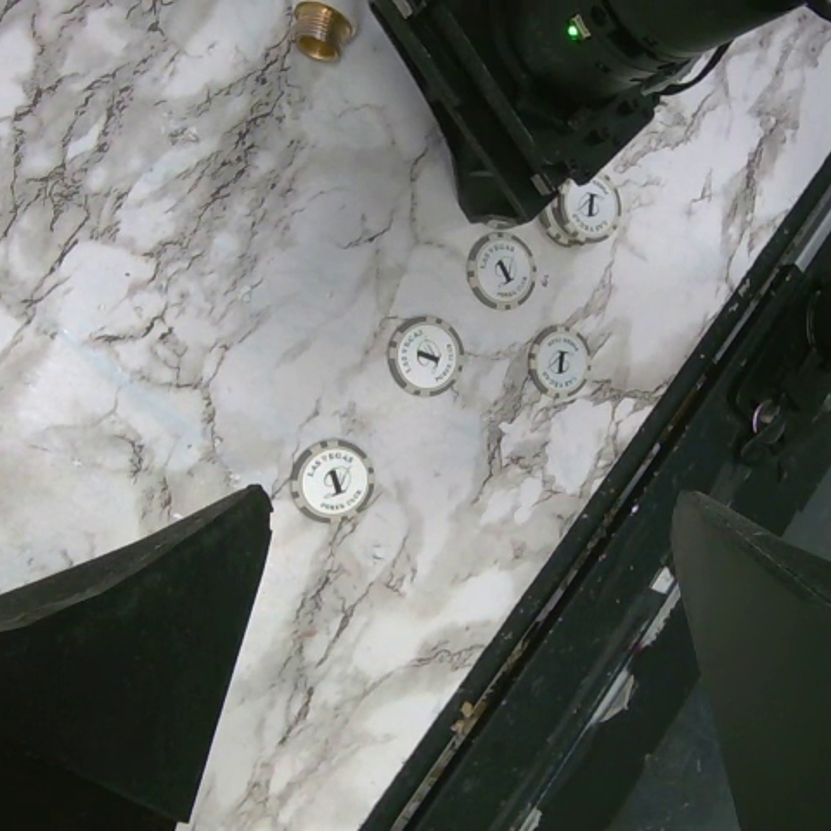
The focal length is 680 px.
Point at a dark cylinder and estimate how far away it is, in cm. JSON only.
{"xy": [587, 51], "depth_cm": 21.2}
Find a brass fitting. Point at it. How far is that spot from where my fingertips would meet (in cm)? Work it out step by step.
Where the fingertips would meet: pixel (468, 509), depth ≈ 14.9 cm
Brass fitting: pixel (322, 26), depth ≈ 28.5 cm
Ahead = object depth - fingertip depth = 28.5 - 14.9 = 13.6 cm
Right of the fingertips ≈ -6.8 cm
Down from the fingertips ≈ -18.7 cm
Straight-line distance = √(ahead² + right² + down²) = √(13.6² + (-6.8)² + (-18.7)²) = 24.1 cm
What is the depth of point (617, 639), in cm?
41.9
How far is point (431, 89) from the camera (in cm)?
26.9
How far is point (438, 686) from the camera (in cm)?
36.4
